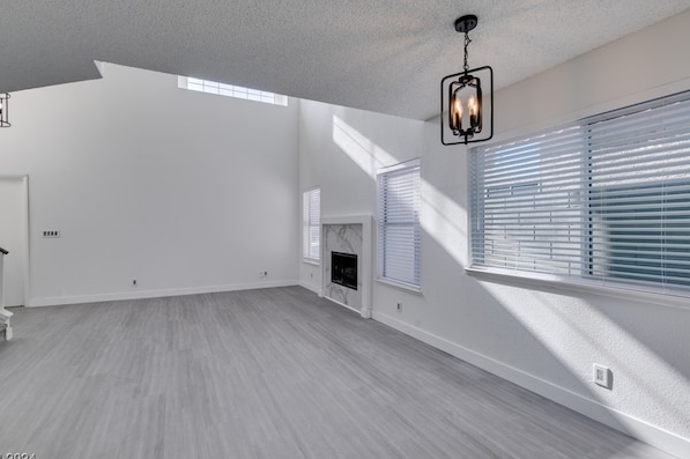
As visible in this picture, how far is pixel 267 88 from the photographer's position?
9.61 ft

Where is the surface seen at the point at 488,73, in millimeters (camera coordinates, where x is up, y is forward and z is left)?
(1277, 2641, -1169)

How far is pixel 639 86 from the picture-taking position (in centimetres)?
209

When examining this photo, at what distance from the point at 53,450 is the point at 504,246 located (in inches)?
142

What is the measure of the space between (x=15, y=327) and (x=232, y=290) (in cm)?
320

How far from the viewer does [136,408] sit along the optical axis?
2.41 meters

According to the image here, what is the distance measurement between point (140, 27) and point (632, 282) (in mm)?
3575

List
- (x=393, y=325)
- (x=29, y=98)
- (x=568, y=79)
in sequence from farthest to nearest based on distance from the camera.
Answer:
(x=29, y=98) > (x=393, y=325) > (x=568, y=79)

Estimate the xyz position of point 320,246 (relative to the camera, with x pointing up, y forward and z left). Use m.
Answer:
(-0.33, 6.30, 0.48)

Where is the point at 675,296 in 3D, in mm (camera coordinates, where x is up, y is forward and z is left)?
(-396, 1945, -1960)

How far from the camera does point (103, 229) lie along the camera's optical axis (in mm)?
5770

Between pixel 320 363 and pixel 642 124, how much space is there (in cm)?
317

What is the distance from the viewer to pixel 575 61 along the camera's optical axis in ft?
7.95

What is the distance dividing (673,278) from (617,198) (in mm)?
579

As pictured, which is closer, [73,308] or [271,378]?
[271,378]

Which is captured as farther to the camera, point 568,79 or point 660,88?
point 568,79

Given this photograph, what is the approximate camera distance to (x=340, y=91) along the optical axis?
3.00 metres

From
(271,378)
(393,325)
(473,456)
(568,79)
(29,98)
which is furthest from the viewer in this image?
(29,98)

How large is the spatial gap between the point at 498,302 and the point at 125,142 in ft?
21.7

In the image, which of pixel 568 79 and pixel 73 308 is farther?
pixel 73 308

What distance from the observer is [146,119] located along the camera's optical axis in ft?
19.8

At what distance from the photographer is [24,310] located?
513cm

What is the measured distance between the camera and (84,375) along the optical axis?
2960 mm
